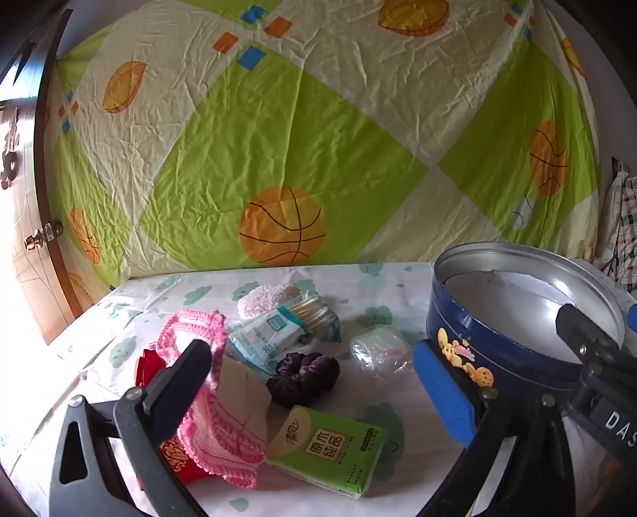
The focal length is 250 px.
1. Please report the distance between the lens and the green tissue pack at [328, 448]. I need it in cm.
12.2cm.
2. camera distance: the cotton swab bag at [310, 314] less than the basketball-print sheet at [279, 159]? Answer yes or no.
Yes
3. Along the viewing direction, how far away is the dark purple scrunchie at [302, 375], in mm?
Close to 181mm.
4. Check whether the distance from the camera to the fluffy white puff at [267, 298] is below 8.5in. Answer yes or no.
No
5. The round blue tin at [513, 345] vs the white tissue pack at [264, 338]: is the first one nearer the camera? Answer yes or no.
Yes
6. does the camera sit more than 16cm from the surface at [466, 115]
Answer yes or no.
Yes
